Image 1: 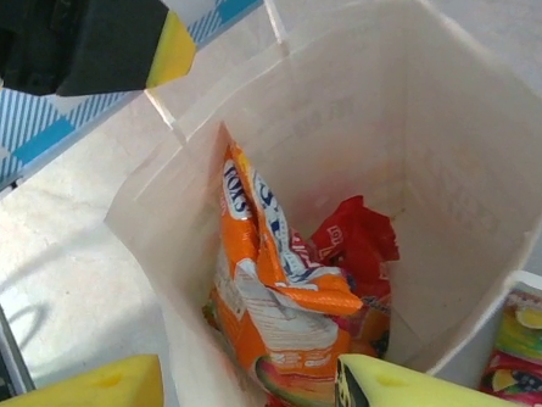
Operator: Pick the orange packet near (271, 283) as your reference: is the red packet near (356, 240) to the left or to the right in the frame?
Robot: Right
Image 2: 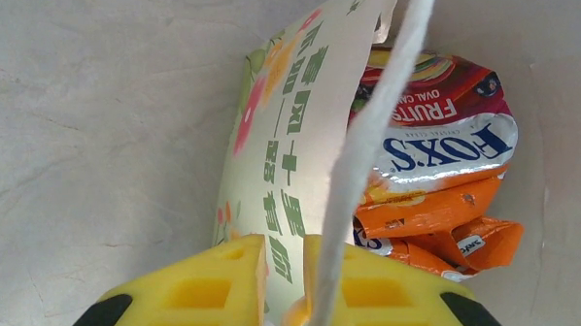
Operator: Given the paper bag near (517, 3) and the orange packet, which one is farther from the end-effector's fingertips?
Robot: The paper bag
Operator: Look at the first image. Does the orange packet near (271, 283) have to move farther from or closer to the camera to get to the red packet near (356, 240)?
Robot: Farther
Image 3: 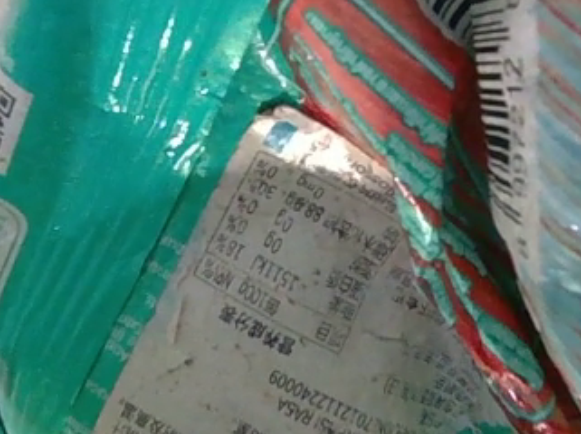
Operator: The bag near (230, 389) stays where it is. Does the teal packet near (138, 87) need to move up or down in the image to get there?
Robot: Down
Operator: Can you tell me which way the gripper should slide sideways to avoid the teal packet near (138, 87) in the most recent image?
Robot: Right
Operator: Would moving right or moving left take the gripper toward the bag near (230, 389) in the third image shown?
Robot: Left
